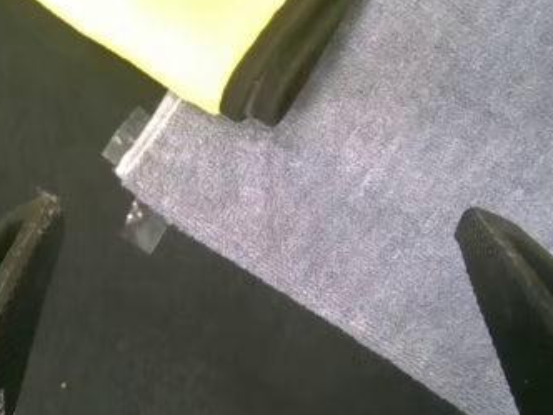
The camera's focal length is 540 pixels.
What's the distance from my viewpoint to the grey towel @ (518, 105)? Roughly is fine. Spell it out.
Answer:
two hundred thirty-three millimetres
Let me know whether the surface at (245, 300) is farther from the camera than 400 millimetres.
Answer:
no
Quick one: depth of the surface at (503, 314)? Roughly is fine. Spell it out.
Answer:
one hundred twelve millimetres
Where along the depth axis is the surface at (172, 169), counting from the camera? Roughly is fine. Spell it out.
Answer:
two hundred thirty-nine millimetres
Depth to the surface at (435, 264), please. Roughly is fine. Spell it out.
Answer:
two hundred forty-one millimetres
Not the pixel distance, the real one: how far is the surface at (435, 264) from the grey towel @ (518, 105)? Roughly is fine. Spell it out.
Answer:
seventy-two millimetres
Range to the surface at (105, 352)? Roughly is fine. Spell it out.
Answer:
two hundred fifty-five millimetres
